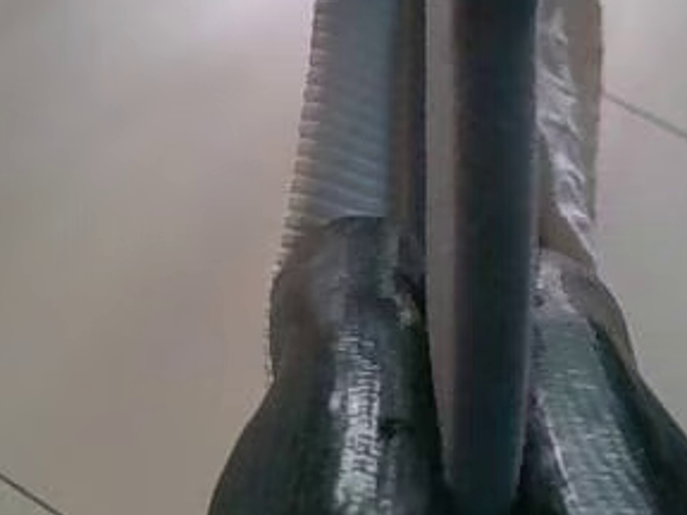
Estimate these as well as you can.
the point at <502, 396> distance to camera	2.4 inches.
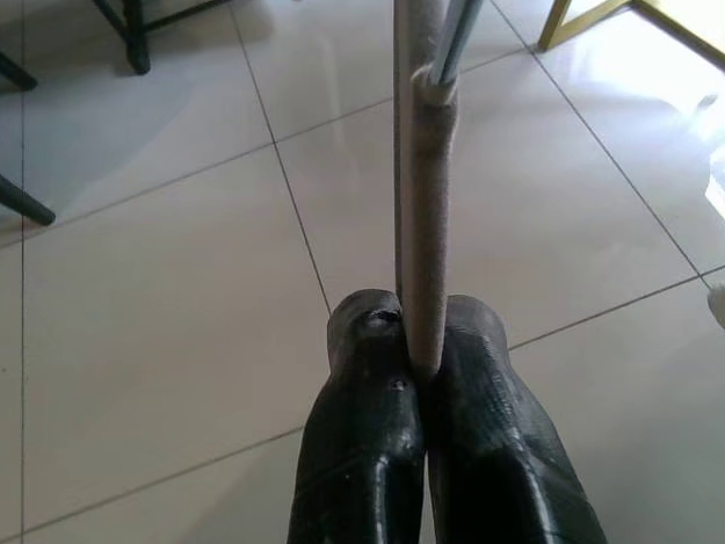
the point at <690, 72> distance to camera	33.2 inches.
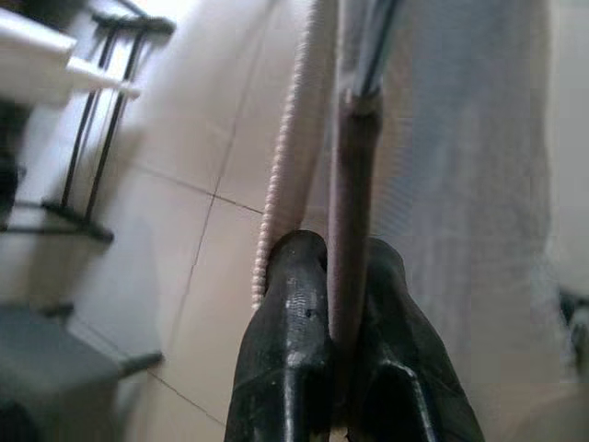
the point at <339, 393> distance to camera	2.5 inches.
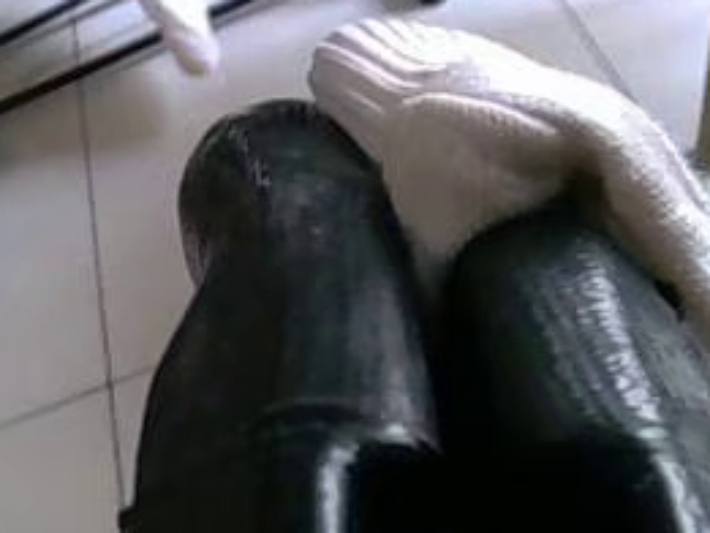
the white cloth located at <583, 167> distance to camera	2.9 inches.
